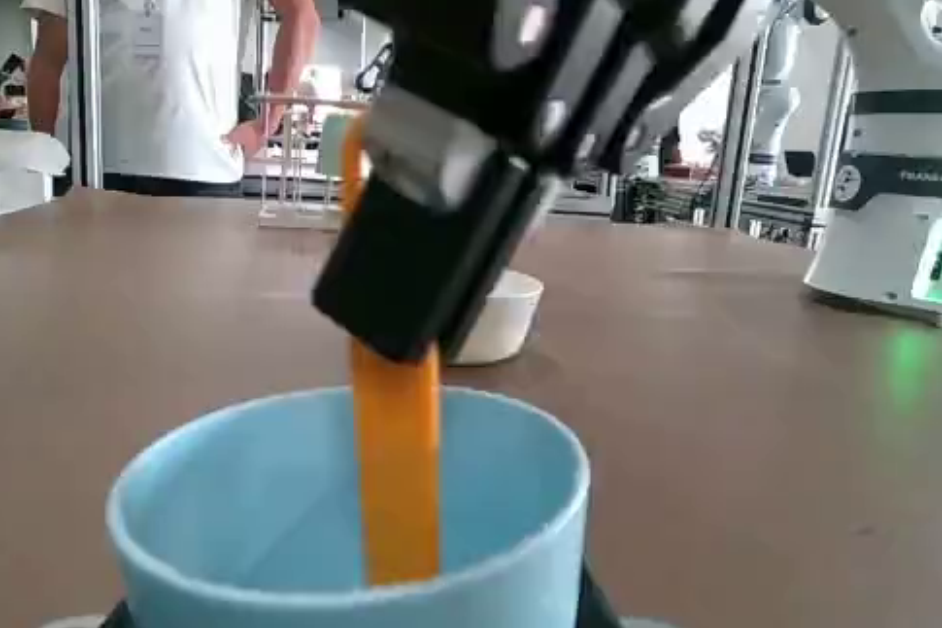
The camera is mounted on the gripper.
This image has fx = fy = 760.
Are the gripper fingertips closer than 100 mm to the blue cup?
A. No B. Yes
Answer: B
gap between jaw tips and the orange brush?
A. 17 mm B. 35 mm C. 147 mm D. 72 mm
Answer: B
